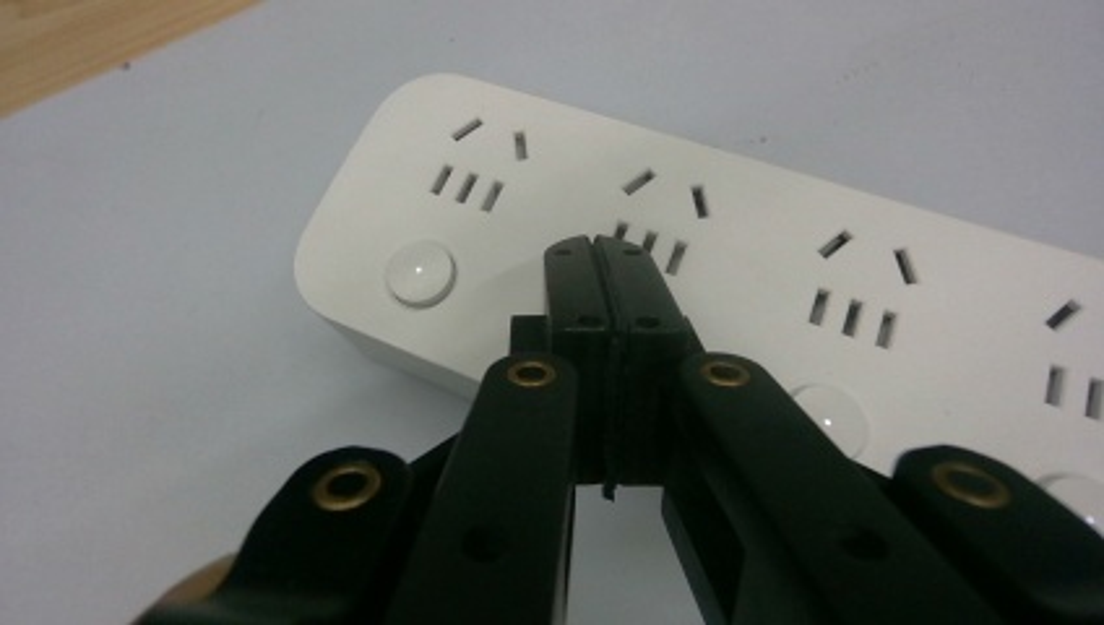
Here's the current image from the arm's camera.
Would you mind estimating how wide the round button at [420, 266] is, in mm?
Roughly 15 mm.
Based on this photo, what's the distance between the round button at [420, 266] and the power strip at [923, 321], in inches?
Roughly 4 in.
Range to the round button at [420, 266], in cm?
Roughly 12 cm.
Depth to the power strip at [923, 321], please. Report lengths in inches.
Roughly 4 in.
